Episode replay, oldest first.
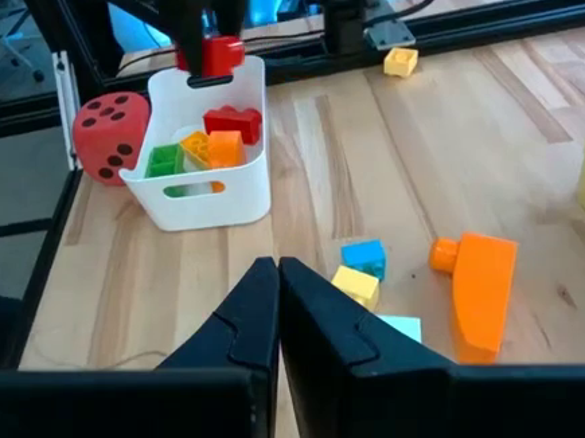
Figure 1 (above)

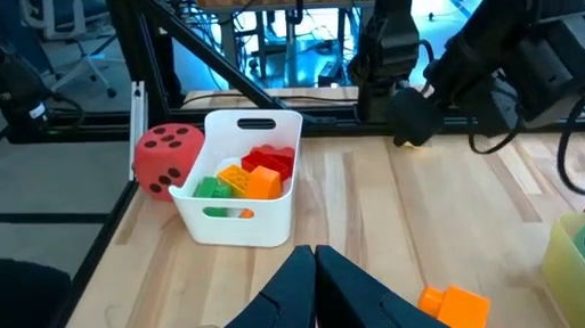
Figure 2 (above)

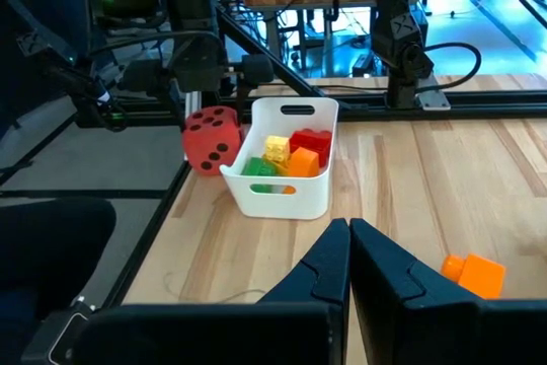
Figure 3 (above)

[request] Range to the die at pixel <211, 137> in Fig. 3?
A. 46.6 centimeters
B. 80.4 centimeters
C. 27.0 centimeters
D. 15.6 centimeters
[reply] A.
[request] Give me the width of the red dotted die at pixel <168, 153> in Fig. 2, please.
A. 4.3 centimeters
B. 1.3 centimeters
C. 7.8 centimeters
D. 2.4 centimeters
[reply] C.
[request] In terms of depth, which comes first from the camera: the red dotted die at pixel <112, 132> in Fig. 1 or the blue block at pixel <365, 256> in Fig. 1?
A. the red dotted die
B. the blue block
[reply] B.
